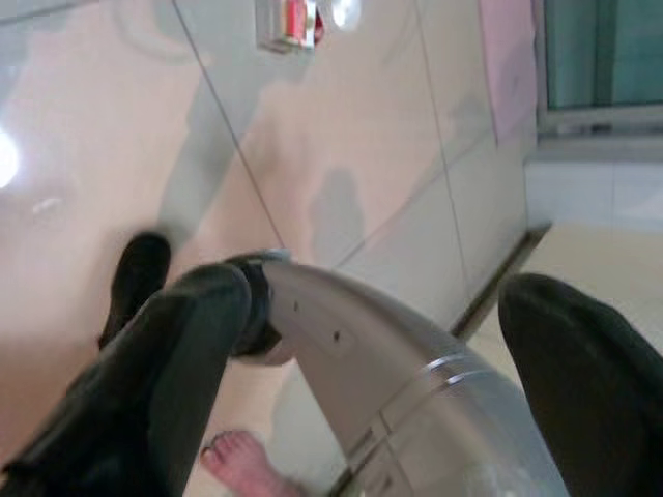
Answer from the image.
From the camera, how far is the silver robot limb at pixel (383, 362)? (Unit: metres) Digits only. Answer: 0.21
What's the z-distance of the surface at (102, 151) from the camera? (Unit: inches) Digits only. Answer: 21
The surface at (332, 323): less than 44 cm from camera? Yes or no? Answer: Yes.
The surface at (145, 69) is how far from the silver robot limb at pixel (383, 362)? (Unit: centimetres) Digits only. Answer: 54
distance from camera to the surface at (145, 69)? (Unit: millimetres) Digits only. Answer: 557
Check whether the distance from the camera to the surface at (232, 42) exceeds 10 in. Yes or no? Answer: Yes.
